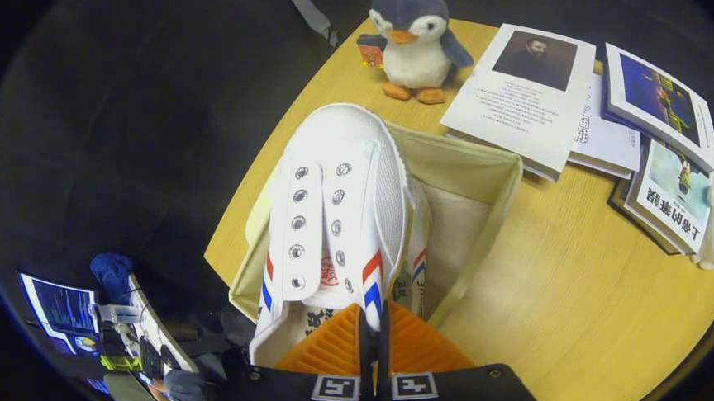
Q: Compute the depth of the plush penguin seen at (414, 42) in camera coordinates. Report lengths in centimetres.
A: The camera is 28.9 centimetres from the plush penguin seen at (414, 42).
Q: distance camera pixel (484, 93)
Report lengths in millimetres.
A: 307 millimetres.
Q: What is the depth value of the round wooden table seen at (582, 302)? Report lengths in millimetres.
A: Its depth is about 245 millimetres.
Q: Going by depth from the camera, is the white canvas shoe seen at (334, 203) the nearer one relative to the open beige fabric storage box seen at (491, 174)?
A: Yes
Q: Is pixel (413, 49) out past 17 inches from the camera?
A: No
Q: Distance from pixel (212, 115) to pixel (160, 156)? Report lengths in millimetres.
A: Roughly 224 millimetres in a straight line.
